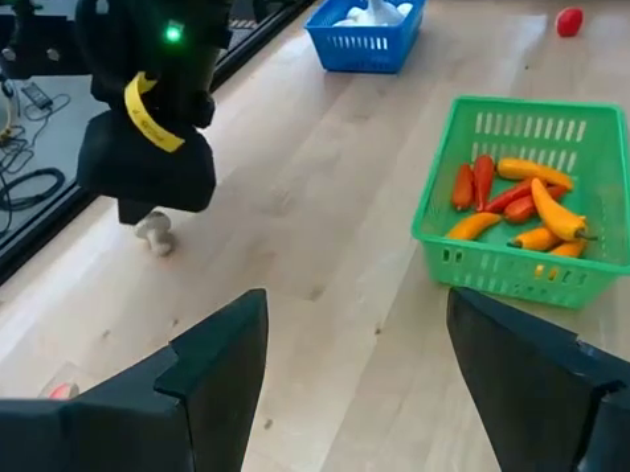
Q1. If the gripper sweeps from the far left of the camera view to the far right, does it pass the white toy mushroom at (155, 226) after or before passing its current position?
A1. before

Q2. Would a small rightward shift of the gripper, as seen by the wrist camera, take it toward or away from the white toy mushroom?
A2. away from

